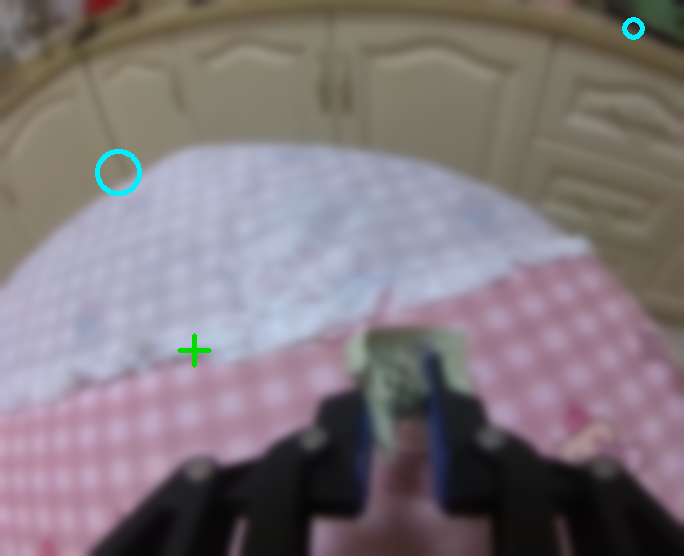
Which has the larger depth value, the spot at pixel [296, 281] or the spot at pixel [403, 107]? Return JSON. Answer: {"result": "spot at pixel [403, 107]"}
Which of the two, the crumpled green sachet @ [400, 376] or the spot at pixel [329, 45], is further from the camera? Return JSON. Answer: {"result": "spot at pixel [329, 45]"}
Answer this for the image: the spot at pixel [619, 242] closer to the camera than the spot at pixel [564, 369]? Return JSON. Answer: {"result": false}
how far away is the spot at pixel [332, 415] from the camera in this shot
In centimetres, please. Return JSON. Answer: {"result_cm": 9.3}
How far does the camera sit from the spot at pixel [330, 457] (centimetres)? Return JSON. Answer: {"result_cm": 7.8}
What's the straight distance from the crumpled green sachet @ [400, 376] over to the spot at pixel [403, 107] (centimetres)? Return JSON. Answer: {"result_cm": 68.9}
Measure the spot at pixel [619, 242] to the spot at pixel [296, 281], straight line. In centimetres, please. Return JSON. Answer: {"result_cm": 86.7}
